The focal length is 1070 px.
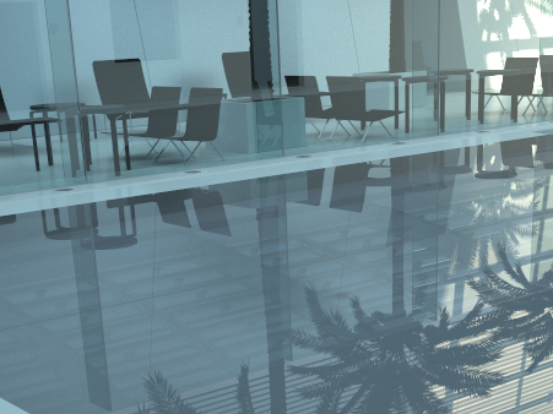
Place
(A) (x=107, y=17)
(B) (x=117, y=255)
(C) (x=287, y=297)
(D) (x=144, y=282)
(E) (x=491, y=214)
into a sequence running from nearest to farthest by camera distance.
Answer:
(C) (x=287, y=297)
(D) (x=144, y=282)
(B) (x=117, y=255)
(E) (x=491, y=214)
(A) (x=107, y=17)

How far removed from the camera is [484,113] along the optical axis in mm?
16393

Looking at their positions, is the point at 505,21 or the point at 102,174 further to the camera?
the point at 505,21

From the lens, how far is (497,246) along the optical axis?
820cm

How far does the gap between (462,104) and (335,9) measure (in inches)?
109

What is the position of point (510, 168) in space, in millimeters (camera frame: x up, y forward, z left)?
(415, 12463, -2660)

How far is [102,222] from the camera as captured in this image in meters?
10.1

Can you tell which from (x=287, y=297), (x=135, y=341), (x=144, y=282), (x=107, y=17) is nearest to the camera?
(x=135, y=341)

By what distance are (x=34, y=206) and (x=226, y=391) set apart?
21.3 ft

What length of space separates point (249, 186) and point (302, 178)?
0.77 meters

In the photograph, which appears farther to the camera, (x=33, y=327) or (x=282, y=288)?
(x=282, y=288)

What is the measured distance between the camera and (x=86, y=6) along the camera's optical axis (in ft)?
40.1

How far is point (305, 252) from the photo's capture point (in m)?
8.29

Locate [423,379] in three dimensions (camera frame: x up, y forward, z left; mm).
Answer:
(-831, 5157, -718)

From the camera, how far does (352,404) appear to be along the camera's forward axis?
15.9 ft

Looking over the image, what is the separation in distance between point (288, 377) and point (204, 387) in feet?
1.41

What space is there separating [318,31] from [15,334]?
872cm

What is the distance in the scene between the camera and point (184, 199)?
1126 cm

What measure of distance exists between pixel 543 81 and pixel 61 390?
13.3 meters

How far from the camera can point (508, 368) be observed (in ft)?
17.3

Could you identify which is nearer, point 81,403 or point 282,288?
point 81,403

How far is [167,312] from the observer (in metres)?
6.66

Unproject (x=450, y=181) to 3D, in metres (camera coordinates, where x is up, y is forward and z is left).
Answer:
(0.25, 11.63, -1.85)
